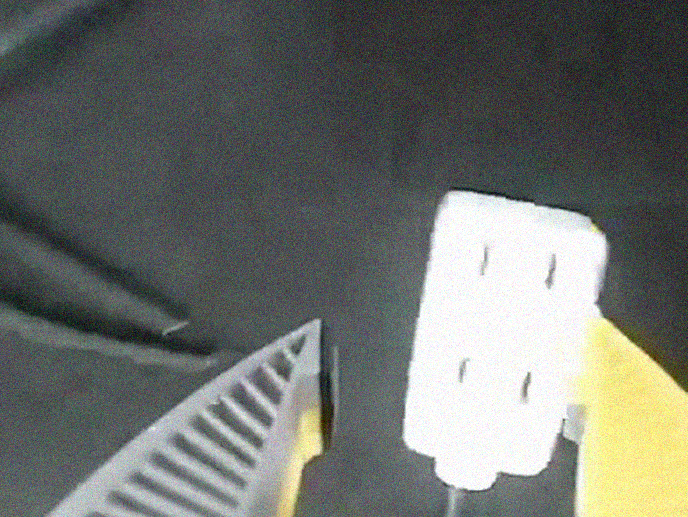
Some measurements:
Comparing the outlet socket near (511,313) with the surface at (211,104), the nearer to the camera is the outlet socket near (511,313).
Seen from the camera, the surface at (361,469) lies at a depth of 183 mm.
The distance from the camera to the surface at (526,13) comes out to 156 mm.
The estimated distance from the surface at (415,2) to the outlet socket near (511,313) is 69 mm.
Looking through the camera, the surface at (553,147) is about 161 mm away.
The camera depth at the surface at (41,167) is 182 mm.
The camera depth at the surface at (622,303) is 165 mm.
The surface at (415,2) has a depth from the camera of 159 mm.
